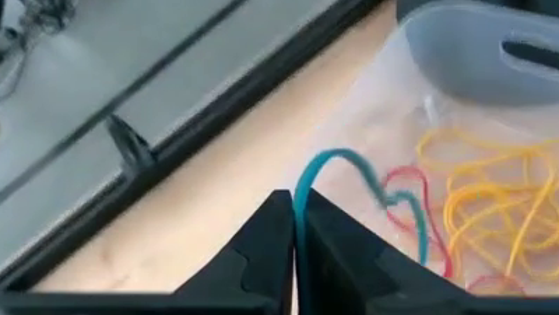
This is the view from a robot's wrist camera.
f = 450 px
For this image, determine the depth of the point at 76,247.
Maybe 0.355 m.
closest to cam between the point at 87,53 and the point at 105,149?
The point at 105,149 sits closer.
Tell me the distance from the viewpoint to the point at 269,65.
0.358 m, roughly.
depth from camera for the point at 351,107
I'd say 0.325 m.
